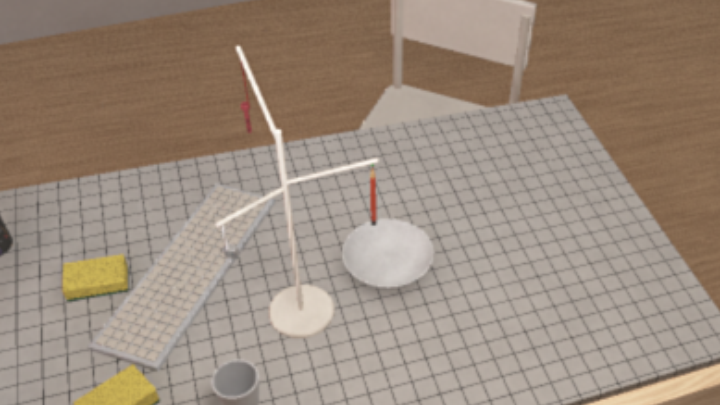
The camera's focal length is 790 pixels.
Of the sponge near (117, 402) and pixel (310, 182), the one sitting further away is pixel (310, 182).
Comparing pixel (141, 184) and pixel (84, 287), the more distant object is pixel (141, 184).
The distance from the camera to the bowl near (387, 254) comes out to 156 cm.
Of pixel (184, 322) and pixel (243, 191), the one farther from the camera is pixel (243, 191).
